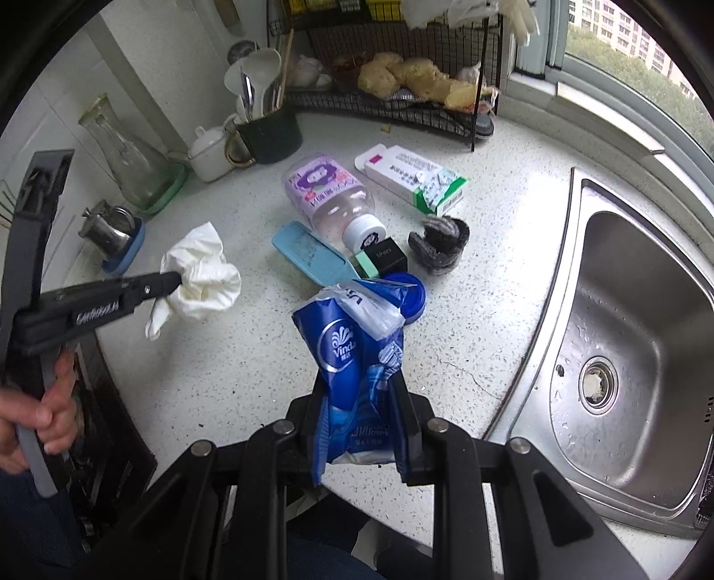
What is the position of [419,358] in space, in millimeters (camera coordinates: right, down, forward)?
(51, 49, 224)

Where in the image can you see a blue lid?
(411, 301)

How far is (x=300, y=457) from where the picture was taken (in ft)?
0.222

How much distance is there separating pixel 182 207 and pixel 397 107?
39.3cm

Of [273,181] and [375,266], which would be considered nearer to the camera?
[375,266]

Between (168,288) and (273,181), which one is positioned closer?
(168,288)

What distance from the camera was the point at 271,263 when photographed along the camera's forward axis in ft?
0.948

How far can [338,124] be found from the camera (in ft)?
1.256

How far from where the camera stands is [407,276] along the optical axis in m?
0.233

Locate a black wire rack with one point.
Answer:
(393, 107)

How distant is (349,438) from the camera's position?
0.101 m

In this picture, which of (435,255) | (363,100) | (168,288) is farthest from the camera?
(363,100)

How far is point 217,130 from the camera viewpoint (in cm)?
32.4

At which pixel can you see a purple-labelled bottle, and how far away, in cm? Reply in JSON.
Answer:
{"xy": [328, 196], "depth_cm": 24.3}

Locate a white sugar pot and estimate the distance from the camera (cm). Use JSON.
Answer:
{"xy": [210, 154], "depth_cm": 33.2}

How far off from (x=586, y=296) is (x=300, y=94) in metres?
0.528

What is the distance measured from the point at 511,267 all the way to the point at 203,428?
0.364 meters

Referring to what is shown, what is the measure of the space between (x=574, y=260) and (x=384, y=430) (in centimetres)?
28.3

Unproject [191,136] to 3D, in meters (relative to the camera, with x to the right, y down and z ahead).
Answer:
(-0.307, -0.300, 0.348)

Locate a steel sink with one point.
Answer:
[634,339]

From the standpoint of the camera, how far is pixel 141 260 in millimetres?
351

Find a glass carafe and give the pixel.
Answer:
[125, 156]

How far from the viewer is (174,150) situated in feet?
1.253
